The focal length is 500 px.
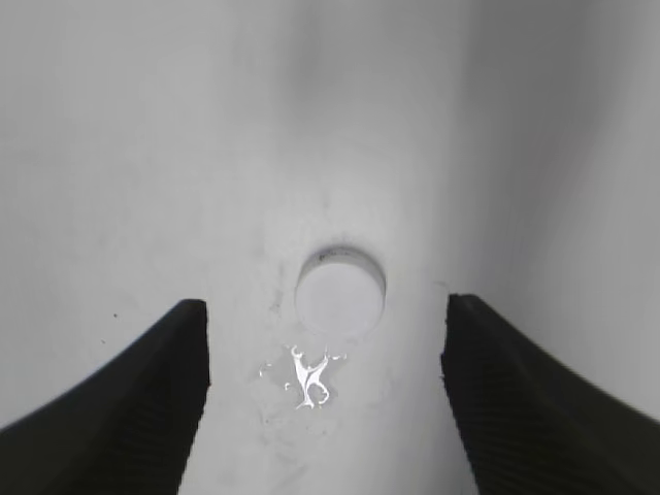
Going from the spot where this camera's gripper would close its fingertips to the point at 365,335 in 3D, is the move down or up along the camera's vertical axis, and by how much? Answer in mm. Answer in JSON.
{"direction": "down", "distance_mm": 24}

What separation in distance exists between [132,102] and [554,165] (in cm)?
16.9

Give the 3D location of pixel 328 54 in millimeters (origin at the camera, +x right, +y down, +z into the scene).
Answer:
(-2, -66, 192)

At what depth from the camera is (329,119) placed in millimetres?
200

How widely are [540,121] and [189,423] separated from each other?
0.160 m

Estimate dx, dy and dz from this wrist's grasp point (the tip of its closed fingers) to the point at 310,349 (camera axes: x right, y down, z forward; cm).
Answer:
(-0.9, 3.1, 11.7)

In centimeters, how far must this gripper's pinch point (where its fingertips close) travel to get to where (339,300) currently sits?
9.7

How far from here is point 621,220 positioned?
0.659 feet

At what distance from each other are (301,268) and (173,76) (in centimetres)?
9.5

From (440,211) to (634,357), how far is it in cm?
10.7

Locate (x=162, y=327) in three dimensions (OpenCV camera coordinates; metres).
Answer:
(-0.034, 0.020, 0.101)

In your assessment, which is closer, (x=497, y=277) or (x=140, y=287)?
(x=497, y=277)

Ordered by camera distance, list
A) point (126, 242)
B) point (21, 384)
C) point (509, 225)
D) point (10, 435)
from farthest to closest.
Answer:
point (21, 384) → point (126, 242) → point (509, 225) → point (10, 435)

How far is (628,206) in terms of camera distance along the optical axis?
0.652 ft

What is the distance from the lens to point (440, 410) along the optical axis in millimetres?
241

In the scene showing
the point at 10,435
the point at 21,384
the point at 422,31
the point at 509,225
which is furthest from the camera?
the point at 21,384

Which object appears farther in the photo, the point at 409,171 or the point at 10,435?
the point at 409,171

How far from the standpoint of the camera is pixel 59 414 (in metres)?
0.074

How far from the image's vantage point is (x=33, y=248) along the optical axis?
0.236m

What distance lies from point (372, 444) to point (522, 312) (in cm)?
10.0

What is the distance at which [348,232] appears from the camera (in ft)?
0.708

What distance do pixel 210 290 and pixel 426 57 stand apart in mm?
137

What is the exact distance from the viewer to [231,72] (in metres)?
0.198

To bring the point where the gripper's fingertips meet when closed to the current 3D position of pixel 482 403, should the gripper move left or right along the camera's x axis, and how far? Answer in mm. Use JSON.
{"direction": "right", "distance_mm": 30}

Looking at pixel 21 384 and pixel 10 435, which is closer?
pixel 10 435

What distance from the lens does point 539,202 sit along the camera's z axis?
0.663 ft

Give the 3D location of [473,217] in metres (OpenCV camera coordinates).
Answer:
(0.058, -0.005, 0.207)
